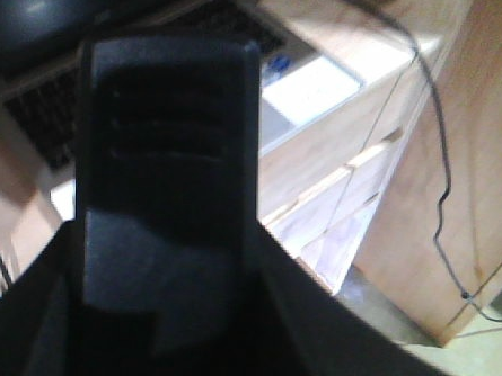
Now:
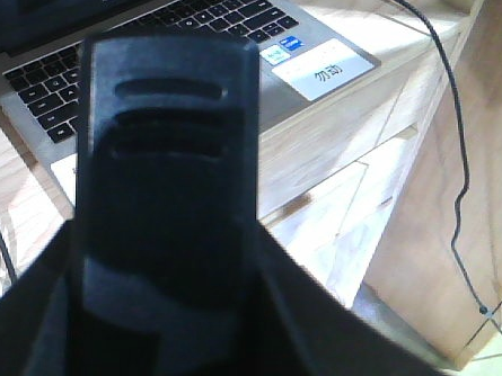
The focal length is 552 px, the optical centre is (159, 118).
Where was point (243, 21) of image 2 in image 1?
hidden
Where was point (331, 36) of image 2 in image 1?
[318, 54]
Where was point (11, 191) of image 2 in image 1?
[12, 219]
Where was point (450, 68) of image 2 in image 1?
[433, 78]
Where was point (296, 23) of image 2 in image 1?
[283, 42]
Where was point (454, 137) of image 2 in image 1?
[437, 134]
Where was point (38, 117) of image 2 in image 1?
[36, 143]
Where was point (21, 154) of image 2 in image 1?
[21, 182]
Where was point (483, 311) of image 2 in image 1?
[464, 296]
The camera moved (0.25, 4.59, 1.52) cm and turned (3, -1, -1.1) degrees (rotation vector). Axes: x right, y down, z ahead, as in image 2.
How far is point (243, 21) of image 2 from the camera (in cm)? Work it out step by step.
Same point in image 1: hidden, so can't triangulate
Depth by eye ≈ 53.4 cm
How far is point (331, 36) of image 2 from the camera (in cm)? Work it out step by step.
Same point in image 1: (318, 54)
Lens distortion: small
Corrected for the turn = (318, 54) rotated by (-3, 1, 1.1) degrees = (329, 86)
Disparity in y = 86 - 36 = 50 px
Pixels from centre = 86 - 118 = -32 px
Depth = (focal length · move down - pixels from centre · move ahead) / disparity = (552 · 4.59 - (-32) · 1.52) / 50 = (2533.68 - (-48.64)) / 50 = 2582.32 / 50 = 51.6 cm
